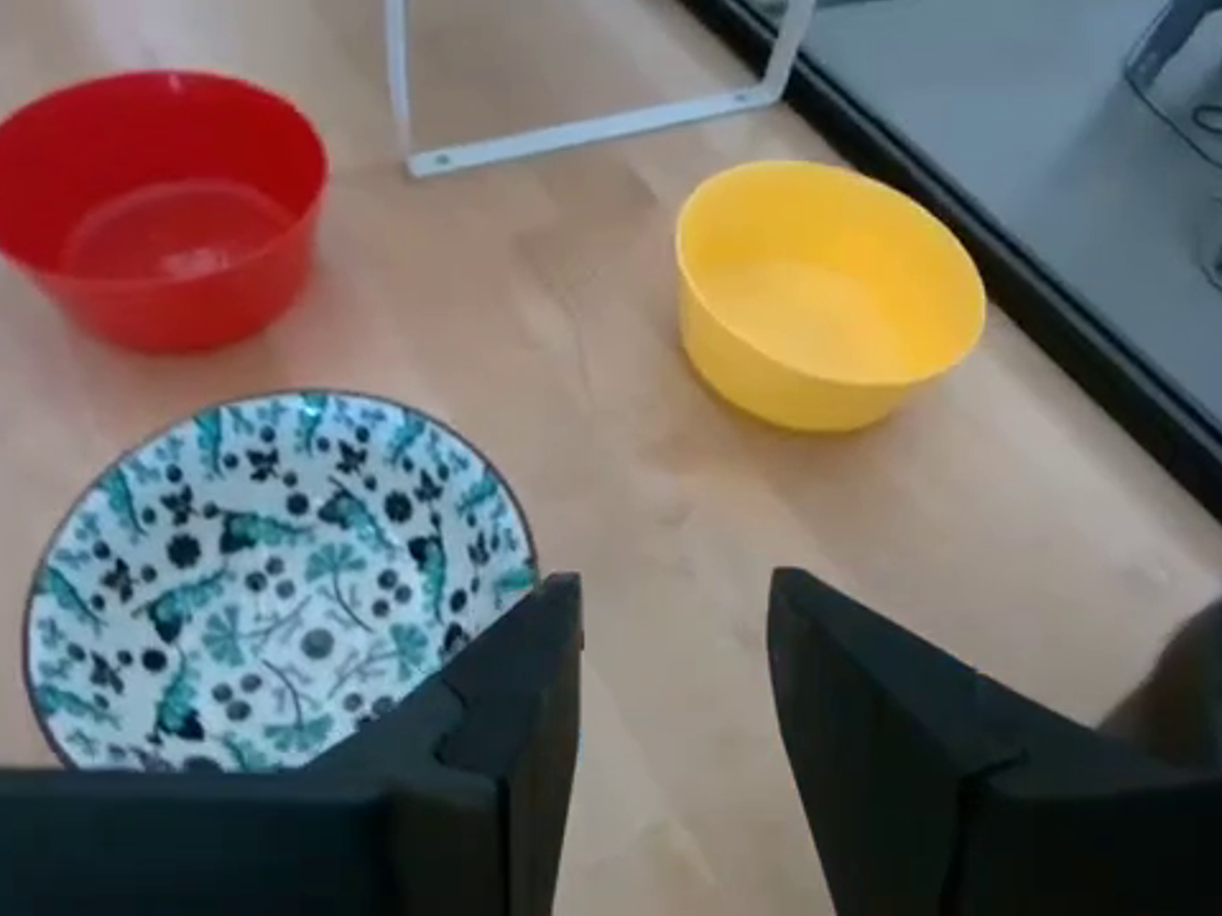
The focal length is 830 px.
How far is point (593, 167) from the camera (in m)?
0.398
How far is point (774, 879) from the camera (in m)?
0.229
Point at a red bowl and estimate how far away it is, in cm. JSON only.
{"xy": [144, 179], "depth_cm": 34.1}
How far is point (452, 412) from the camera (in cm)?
30.5
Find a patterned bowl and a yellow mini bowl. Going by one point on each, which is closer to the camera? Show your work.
Patterned bowl: at (292, 549), depth: about 25.1 cm
Yellow mini bowl: at (830, 281), depth: about 36.4 cm
Depths: 25.1 < 36.4
Answer: patterned bowl
